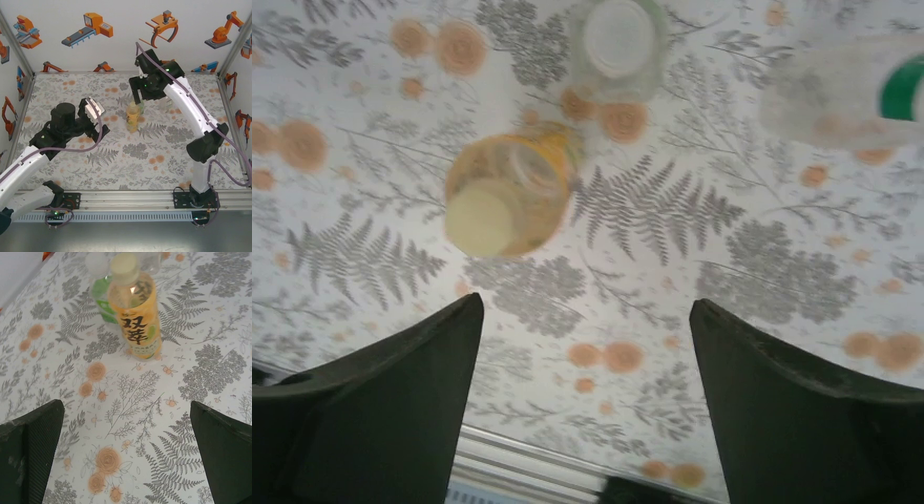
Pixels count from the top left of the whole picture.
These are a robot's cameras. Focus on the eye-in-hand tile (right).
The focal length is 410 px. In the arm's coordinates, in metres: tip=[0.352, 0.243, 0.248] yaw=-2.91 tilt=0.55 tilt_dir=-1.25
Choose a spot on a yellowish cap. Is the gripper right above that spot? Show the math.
Yellowish cap: pixel (480, 220)
Where the gripper would land: (603, 188)
Offset right in the image ≈ -0.045 m
Offset up in the image ≈ 0.023 m, after correcting for the viewing angle (in raw pixels, the point is below the landing spot)
Image right, in the arm's axes = (cos(yaw), sin(yaw)) = (cos(-2.91), sin(-2.91)) = (-0.973, -0.230)
Image up, in the arm's axes = (-sin(yaw), cos(yaw)) = (0.230, -0.973)
Move = offset right · image right + offset up · image up = -0.045 · (-0.973, -0.230) + 0.023 · (0.230, -0.973) = (0.049, -0.012) m
Target = tip + move = (0.352, 0.243) + (0.049, -0.012) = (0.401, 0.231) m
Length of the move = √(0.049² + (-0.012)²) = 0.050 m
Lined up (within 0.02 m)? 0.050 ≥ 0.02, so no
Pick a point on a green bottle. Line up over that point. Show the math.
Green bottle: pixel (614, 63)
Where the gripper would land: (603, 188)
Offset right in the image ≈ 0.009 m
Offset up in the image ≈ 0.088 m
Image right, in the arm's axes = (cos(yaw), sin(yaw)) = (cos(-2.91), sin(-2.91)) = (-0.973, -0.230)
Image up, in the arm's axes = (-sin(yaw), cos(yaw)) = (0.230, -0.973)
Move = offset right · image right + offset up · image up = 0.009 · (-0.973, -0.230) + 0.088 · (0.230, -0.973) = (0.011, -0.088) m
Target = tip + move = (0.352, 0.243) + (0.011, -0.088) = (0.363, 0.155) m
Length of the move = √(0.011² + (-0.088)²) = 0.089 m
Lined up before moving (within 0.02 m)? 0.089 ≥ 0.02, so no
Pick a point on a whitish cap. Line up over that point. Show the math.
Whitish cap: pixel (616, 36)
Where the gripper would land: (603, 188)
Offset right in the image ≈ 0.009 m
Offset up in the image ≈ 0.100 m
Image right, in the arm's axes = (cos(yaw), sin(yaw)) = (cos(-2.91), sin(-2.91)) = (-0.973, -0.230)
Image up, in the arm's axes = (-sin(yaw), cos(yaw)) = (0.230, -0.973)
Move = offset right · image right + offset up · image up = 0.009 · (-0.973, -0.230) + 0.100 · (0.230, -0.973) = (0.014, -0.099) m
Target = tip + move = (0.352, 0.243) + (0.014, -0.099) = (0.366, 0.144) m
Length of the move = √(0.014² + (-0.099)²) = 0.100 m
Lined up before moving (within 0.02 m)? 0.100 ≥ 0.02, so no
